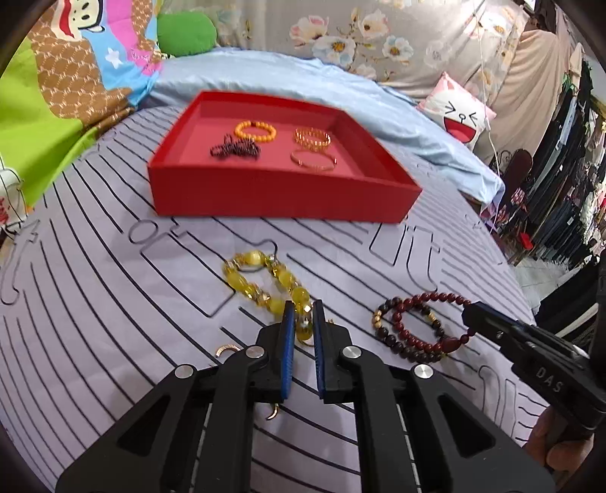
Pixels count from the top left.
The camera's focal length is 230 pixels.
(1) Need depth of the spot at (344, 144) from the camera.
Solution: It's roughly 13.5 inches from the lens.
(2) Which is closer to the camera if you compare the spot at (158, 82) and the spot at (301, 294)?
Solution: The spot at (301, 294) is closer.
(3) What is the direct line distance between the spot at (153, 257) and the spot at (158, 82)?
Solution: 18.2 inches or so.
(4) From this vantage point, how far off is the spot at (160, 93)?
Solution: Roughly 14.1 inches from the viewpoint.
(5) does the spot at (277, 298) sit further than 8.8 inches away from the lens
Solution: no
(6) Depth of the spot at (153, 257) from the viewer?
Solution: About 5.6 inches.
